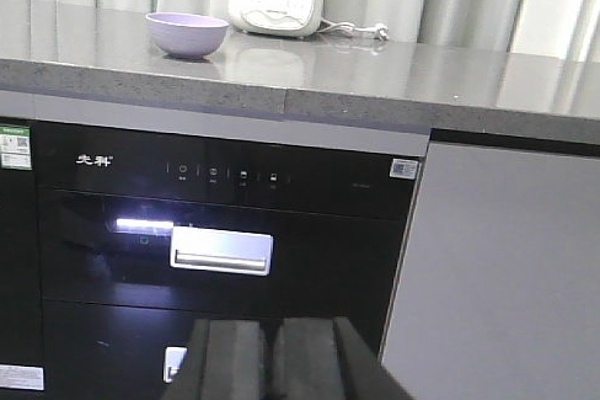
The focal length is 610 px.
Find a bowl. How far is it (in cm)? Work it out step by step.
Position in the image: (185, 36)
Edge pixels: (150, 32), (223, 39)
Apparent span = sqrt((223 - 150)**2 + (39 - 32)**2) = 73 px
True span ~ 11.7 cm
Depth = focal length * true span / apparent span = 610 * 11.7 / 73 = 97.8 cm
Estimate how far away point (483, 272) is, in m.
1.030
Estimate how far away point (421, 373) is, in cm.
111.1
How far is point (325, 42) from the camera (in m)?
1.329
